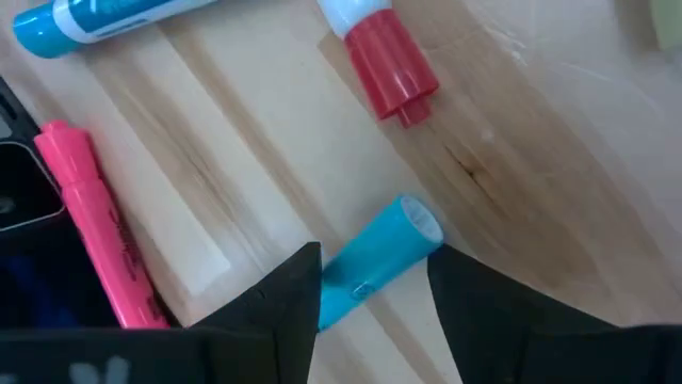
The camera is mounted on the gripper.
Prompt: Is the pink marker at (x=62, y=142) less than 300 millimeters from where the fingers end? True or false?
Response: true

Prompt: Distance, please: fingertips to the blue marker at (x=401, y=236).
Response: Distance is 1.7 centimeters.

